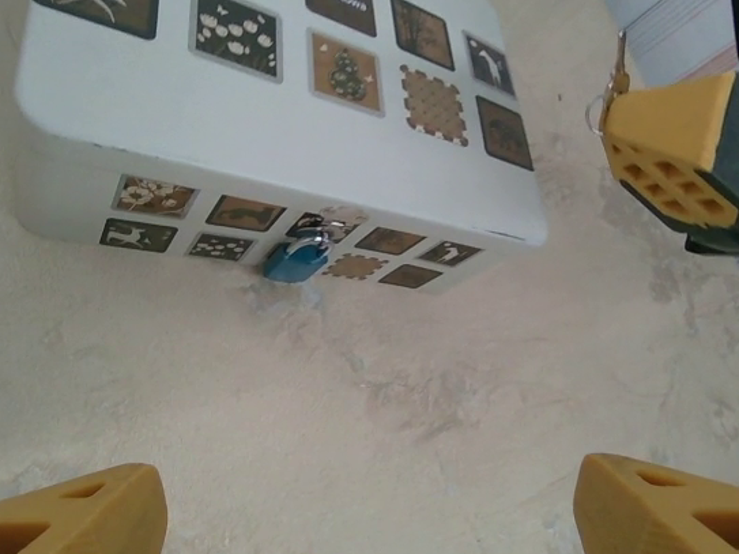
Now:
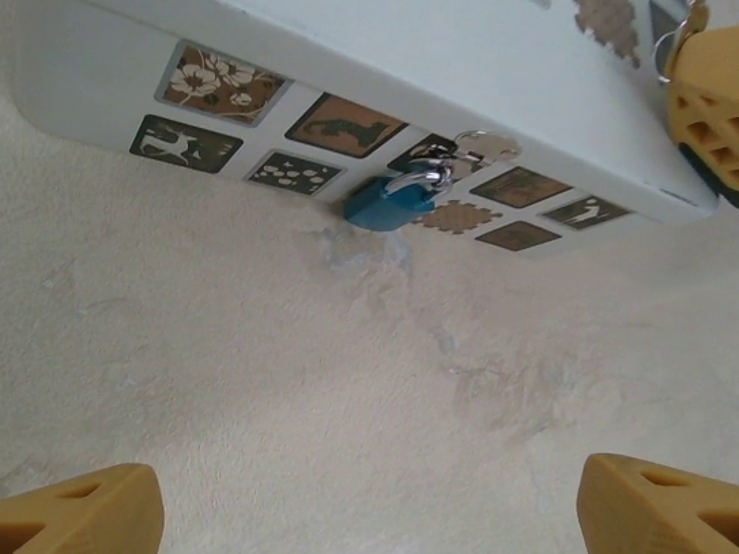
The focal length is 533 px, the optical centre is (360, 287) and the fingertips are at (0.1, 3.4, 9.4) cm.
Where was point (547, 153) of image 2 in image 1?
[389, 215]
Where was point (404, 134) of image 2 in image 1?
[287, 213]
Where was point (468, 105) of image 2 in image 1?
[318, 192]
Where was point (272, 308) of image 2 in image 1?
[212, 346]
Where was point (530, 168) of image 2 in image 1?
[386, 226]
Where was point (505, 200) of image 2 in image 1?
[385, 250]
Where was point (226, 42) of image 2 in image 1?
[150, 173]
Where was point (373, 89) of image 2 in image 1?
[252, 189]
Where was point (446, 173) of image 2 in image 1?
[325, 236]
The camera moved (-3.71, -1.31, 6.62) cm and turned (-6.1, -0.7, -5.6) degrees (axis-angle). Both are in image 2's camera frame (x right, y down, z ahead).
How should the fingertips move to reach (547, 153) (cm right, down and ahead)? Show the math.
In image 1: (389, 215)
Lens distortion: small
Corrected for the turn = (389, 215) rotated by (6.1, 0.7, 5.6) degrees = (406, 160)
Shift in x = 406 − 547 = -141 px
Pixels from centre = 406 − 360 = 46 px
Depth = (focal length × move right − pixels from centre × move ahead) ÷ shift = (533 × (-3.71) − 46 × 6.62) ÷ (-141) = (-1977.43 − 304.52) ÷ (-141) = -2281.95 ÷ (-141) = 16.2 cm
Right of the camera = (x − centre x) × depth ÷ focal length = (547 − 360) × 16.2 ÷ 533 = 5.7 cm
Down from the camera = (y − centre y) × depth ÷ focal length = (153 − 287) × 16.2 ÷ 533 = -4.1 cm
From the fingertips = (right, down, depth) − fingertips = (5.7, -4.1, 16.2) − (0.1, 3.4, 9.4) = (5.6, -7.5, 6.8) cm
If I closed now, would that point be between the fingertips? no
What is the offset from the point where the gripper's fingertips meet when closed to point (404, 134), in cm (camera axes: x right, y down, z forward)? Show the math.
In image 1: (287, 213)
Lens distortion: small
Corrected for the turn = (287, 213) rotated by (6.1, 0.7, 5.6) degrees = (303, 148)
Shift in x = 303 − 404 = -101 px
Pixels from centre = 303 − 360 = -57 px
Depth = (focal length × move right − pixels from centre × move ahead) ÷ shift = (533 × (-3.71) − (-57) × 6.62) ÷ (-101) = (-1977.43 − (-377.34)) ÷ (-101) = -1600.09 ÷ (-101) = 15.8 cm
Right of the camera = (x − centre x) × depth ÷ focal length = (404 − 360) × 15.8 ÷ 533 = 1.3 cm
Down from the camera = (y − centre y) × depth ÷ focal length = (134 − 287) × 15.8 ÷ 533 = -4.5 cm
From the fingertips = (right, down, depth) − fingertips = (1.3, -4.5, 15.8) − (0.1, 3.4, 9.4) = (1.2, -7.9, 6.4) cm
If I closed now, would that point be between the fingertips? no
